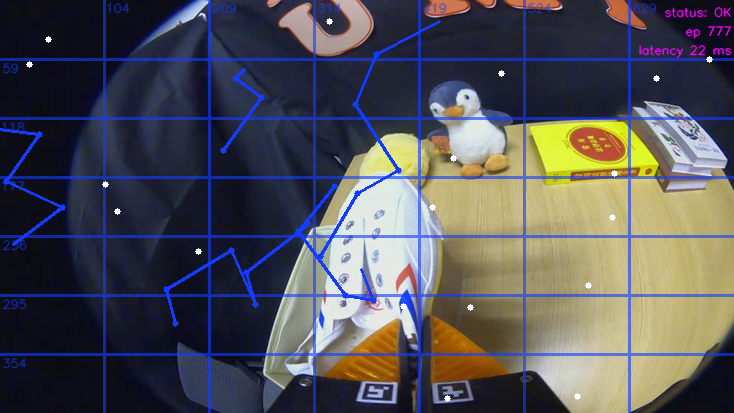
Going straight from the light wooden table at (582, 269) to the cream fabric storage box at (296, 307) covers 42.7 cm.
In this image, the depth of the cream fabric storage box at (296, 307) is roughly 30.8 cm.
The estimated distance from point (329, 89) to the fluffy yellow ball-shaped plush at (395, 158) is 52.6 cm.
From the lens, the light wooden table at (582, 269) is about 23.5 cm away.
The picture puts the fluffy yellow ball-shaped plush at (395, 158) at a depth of 48.2 cm.
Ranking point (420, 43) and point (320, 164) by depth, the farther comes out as point (320, 164).
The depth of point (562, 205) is 31.7 cm.
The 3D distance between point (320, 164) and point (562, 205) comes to 90.1 cm.
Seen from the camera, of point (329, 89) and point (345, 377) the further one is point (329, 89).
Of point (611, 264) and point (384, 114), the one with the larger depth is point (384, 114).
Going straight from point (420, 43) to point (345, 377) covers 73.3 cm.
